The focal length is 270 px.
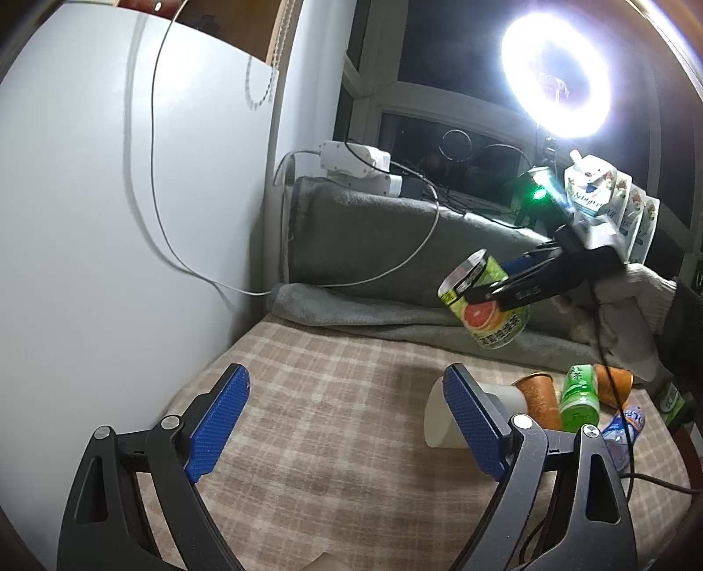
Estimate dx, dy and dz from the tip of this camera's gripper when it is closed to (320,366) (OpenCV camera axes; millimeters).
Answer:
(-32, 58, 200)

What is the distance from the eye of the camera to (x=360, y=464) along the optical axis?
8.32 inches

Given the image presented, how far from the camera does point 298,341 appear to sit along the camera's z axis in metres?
0.369

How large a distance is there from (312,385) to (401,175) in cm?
33.3

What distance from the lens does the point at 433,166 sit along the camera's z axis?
1.045 meters

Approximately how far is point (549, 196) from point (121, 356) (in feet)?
1.317

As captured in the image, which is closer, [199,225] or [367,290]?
[199,225]

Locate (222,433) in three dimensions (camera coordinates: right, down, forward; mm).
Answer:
(-44, 50, 80)

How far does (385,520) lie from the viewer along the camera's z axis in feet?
0.532

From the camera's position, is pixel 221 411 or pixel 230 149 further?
pixel 230 149

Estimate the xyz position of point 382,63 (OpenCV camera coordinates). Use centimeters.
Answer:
(15.0, -94.7, 81.3)

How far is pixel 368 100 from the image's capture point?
0.897 m

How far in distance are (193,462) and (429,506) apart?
21.7 centimetres

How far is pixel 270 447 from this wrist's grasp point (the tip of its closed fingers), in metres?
0.157

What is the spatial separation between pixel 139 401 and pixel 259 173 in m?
0.360

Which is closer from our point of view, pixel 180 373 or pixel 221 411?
pixel 221 411

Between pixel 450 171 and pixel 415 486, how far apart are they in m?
1.165

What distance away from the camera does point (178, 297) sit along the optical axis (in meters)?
0.272

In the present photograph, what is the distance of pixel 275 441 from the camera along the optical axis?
22.4 centimetres

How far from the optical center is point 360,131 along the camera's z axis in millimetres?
961

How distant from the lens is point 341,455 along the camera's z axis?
0.718ft

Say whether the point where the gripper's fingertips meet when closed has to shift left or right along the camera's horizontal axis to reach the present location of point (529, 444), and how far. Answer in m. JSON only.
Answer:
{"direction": "right", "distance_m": 0.052}

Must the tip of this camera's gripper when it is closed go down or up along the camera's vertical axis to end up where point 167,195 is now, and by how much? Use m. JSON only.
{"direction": "up", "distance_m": 0.132}

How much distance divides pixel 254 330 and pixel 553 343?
1.604 ft

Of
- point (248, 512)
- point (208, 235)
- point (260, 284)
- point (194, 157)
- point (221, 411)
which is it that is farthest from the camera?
point (260, 284)

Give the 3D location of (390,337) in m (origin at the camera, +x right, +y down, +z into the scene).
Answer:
(0.065, 0.066, 0.395)

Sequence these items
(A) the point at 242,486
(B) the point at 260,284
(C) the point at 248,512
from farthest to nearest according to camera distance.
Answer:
(B) the point at 260,284, (A) the point at 242,486, (C) the point at 248,512
